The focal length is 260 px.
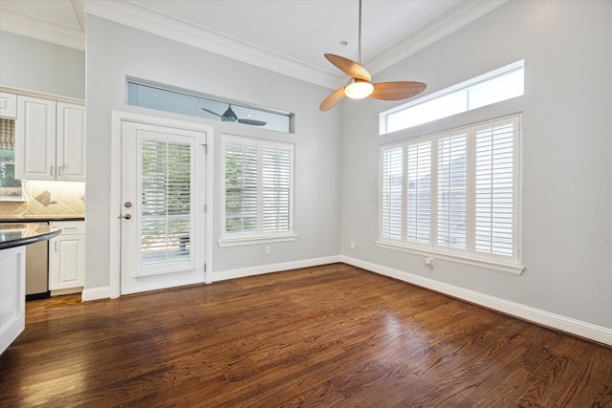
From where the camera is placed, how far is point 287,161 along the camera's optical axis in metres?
4.44

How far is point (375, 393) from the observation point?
1.61 meters

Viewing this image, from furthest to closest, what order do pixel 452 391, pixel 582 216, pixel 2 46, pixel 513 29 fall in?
pixel 2 46 > pixel 513 29 > pixel 582 216 > pixel 452 391

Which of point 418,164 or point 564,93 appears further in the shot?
point 418,164

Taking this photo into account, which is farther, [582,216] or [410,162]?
[410,162]

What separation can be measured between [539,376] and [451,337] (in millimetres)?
596

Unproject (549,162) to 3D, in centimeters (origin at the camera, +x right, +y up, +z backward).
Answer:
(233, 39, -250)

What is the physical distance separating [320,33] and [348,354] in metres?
3.83

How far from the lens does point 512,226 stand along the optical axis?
274cm

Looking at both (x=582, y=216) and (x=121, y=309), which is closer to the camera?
(x=582, y=216)

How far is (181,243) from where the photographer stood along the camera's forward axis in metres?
3.53

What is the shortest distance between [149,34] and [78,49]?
119 centimetres

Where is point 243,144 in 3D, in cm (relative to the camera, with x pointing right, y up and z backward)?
(-96, 91, -402)

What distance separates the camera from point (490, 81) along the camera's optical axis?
3.03 meters

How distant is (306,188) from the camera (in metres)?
4.64

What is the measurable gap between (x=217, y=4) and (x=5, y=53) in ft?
9.11

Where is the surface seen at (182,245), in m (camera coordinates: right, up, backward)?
(-1.68, -0.56, -3.54)

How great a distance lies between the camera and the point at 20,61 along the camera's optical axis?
3.33 m

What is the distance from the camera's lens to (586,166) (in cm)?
228

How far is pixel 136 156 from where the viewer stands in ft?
10.6

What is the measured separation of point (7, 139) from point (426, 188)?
5479mm

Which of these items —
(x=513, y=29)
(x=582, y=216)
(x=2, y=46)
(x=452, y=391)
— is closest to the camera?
(x=452, y=391)

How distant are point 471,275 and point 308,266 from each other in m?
2.51
